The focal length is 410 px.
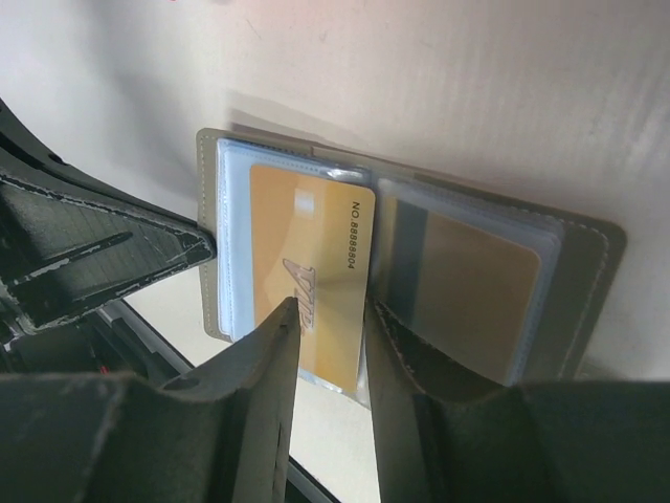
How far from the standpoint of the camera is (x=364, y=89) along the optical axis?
0.444ft

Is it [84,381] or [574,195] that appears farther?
[574,195]

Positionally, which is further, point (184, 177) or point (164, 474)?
point (184, 177)

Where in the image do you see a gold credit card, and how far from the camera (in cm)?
(309, 262), 15.7 cm

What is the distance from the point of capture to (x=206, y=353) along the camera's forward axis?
0.266 meters

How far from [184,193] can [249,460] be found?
193mm

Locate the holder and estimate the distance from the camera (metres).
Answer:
[586, 272], 0.106 metres

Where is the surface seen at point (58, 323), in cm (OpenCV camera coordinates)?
(-11.8, 2.8, 17.2)

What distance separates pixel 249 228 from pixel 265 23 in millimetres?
80

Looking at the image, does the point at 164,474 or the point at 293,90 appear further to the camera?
the point at 293,90

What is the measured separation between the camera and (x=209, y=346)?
10.22 inches

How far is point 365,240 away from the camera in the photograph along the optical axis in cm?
14.1

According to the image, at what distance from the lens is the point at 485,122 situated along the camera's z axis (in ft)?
0.371

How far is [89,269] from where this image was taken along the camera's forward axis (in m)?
0.178

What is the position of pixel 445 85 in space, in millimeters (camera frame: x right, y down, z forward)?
(32, -50, 117)

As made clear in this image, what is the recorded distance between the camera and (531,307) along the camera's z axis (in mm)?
114

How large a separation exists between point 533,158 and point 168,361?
30.2 centimetres

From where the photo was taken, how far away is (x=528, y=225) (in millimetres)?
110

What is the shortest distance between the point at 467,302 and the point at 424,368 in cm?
4.9
